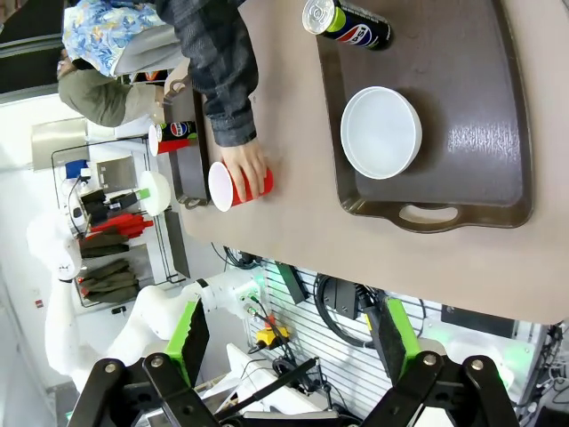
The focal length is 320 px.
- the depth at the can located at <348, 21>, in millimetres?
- 309mm
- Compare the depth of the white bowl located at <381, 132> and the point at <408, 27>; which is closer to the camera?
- the point at <408, 27>
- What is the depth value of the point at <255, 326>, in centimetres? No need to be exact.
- 111cm
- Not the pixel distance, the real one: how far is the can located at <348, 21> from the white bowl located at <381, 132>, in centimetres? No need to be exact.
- 16cm
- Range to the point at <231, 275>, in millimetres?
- 1073mm
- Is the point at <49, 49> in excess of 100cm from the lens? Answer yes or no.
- yes
